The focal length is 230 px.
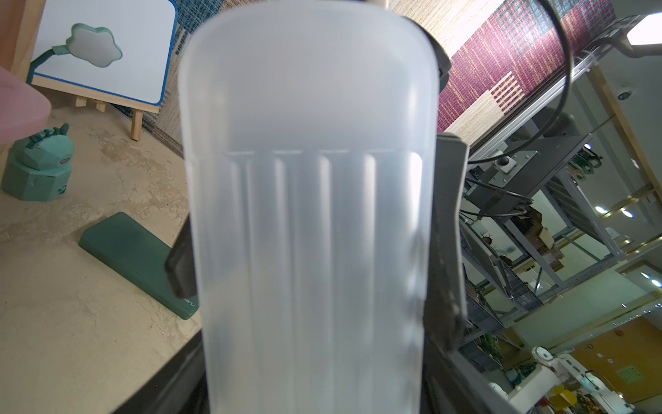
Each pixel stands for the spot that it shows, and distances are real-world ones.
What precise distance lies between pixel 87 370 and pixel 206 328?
0.338m

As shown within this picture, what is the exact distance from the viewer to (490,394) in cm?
6.2

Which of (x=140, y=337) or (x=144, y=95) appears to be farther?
(x=144, y=95)

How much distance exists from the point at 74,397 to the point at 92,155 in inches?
15.00

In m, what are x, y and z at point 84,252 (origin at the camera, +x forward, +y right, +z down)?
(0.337, -0.343, 0.070)

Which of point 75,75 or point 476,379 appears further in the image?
point 75,75

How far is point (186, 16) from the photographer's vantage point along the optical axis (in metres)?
0.538

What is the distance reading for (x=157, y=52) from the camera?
0.483 metres

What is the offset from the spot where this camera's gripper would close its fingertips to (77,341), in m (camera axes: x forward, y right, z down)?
(0.180, -0.289, 0.106)

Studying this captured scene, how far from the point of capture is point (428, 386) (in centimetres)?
7.4

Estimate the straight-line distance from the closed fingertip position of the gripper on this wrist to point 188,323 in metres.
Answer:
0.373

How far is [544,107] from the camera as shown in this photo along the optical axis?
2.085 ft

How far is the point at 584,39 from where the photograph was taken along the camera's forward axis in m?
0.564

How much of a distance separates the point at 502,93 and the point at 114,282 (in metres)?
0.900

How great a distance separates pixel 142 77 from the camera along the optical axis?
0.481 meters

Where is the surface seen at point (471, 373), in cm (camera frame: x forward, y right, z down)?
(6.8, 4.4, 4.7)

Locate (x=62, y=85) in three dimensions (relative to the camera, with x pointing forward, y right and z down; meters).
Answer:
(0.385, -0.430, -0.181)

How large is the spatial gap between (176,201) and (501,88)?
2.742 feet

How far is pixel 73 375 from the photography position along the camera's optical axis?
256 millimetres

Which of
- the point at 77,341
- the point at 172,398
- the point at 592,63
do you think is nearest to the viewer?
the point at 172,398

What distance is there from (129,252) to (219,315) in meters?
0.404

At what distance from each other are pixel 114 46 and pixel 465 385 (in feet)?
2.082

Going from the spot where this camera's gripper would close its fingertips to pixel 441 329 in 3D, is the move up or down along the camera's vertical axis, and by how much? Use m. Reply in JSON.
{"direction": "up", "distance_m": 0.017}

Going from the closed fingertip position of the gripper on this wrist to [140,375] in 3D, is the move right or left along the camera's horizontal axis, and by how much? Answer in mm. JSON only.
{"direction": "left", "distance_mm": 228}

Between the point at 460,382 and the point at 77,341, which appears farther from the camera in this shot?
the point at 77,341

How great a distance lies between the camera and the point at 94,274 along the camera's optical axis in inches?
12.90

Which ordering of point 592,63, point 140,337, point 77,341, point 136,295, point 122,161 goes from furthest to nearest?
point 592,63
point 122,161
point 136,295
point 140,337
point 77,341
